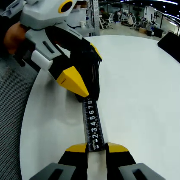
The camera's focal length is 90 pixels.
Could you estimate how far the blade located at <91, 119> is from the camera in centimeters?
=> I'd estimate 13.3 cm.
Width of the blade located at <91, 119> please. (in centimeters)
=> I'd put it at 2.3 cm.
